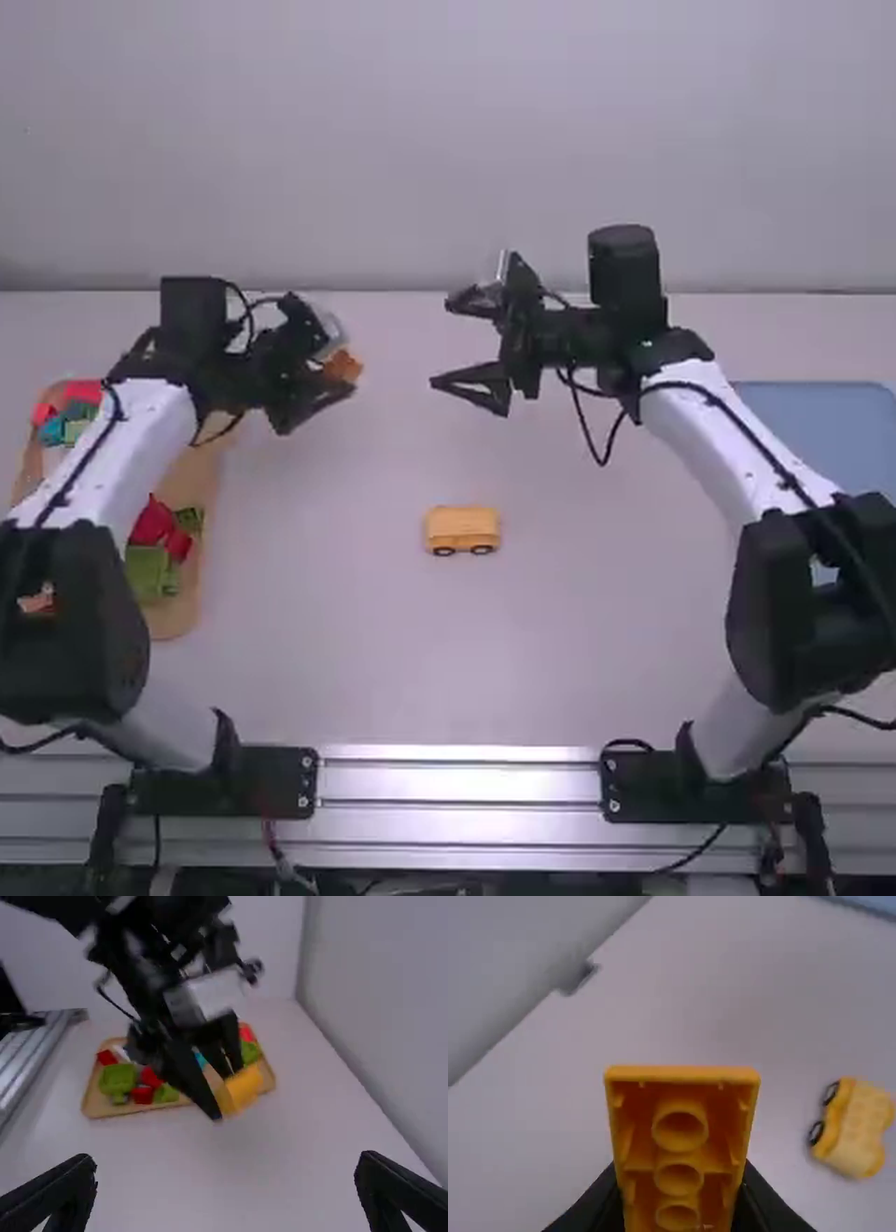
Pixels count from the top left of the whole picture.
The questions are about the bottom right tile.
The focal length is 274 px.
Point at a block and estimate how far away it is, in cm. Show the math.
Location: (679, 1162)
Opposite edges: (613, 1148), (747, 1148)
Span in pixels = 747 - 613 = 134 px
Physical span ≈ 3.1 cm
Distance from the camera = focal length × physical span / span in pixels = 274 × 3.1 / 134 = 6.3 cm
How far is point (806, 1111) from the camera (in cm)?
30.0
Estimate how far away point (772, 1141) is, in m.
0.287
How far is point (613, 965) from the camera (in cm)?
40.3
